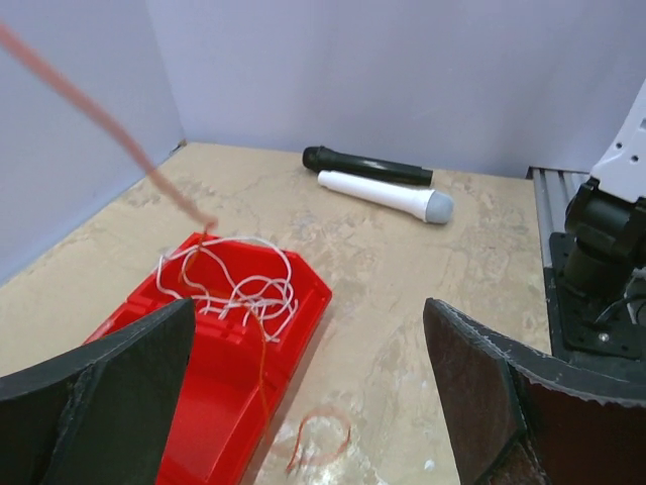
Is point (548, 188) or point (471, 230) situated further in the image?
point (548, 188)

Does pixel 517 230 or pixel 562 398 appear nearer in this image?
pixel 562 398

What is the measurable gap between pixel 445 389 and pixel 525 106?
65.4 cm

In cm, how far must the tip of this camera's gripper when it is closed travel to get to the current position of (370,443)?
26.1

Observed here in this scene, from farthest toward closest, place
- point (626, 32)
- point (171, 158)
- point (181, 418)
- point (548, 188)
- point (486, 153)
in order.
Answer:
point (171, 158) → point (486, 153) → point (548, 188) → point (626, 32) → point (181, 418)

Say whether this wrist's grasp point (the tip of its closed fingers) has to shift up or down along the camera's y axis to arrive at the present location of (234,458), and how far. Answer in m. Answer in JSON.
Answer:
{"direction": "down", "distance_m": 0.146}

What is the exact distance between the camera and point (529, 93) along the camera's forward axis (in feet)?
2.06

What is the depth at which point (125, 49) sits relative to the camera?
71.7 cm

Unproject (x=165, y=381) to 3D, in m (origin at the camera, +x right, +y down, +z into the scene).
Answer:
(-0.050, 0.042, 0.120)

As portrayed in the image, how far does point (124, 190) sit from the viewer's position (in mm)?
727

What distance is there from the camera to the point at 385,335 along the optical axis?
445 millimetres

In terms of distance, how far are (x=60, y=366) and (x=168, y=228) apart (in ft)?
1.90

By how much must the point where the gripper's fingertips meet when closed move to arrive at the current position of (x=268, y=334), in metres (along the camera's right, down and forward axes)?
(-0.059, 0.075, 0.293)

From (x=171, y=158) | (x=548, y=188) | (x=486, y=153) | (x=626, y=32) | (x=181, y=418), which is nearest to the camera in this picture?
(x=181, y=418)

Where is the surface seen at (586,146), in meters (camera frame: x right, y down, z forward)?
(0.430, -0.166, 0.649)

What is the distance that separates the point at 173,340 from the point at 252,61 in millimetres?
737

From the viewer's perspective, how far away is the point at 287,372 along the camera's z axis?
0.38 metres

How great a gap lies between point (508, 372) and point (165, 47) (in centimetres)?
90.7

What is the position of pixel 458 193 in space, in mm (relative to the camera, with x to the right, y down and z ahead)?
(217, -87, 659)

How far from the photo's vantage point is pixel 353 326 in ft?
1.50

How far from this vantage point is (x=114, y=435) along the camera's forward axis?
9.2cm

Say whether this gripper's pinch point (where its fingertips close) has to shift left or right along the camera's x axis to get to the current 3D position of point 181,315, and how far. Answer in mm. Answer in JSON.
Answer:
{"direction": "left", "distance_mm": 42}

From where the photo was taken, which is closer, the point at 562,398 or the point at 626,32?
the point at 562,398

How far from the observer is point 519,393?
77 mm

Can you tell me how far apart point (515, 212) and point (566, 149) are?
0.17 m

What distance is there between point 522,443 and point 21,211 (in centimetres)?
72.2

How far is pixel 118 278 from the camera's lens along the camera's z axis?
21.30 inches
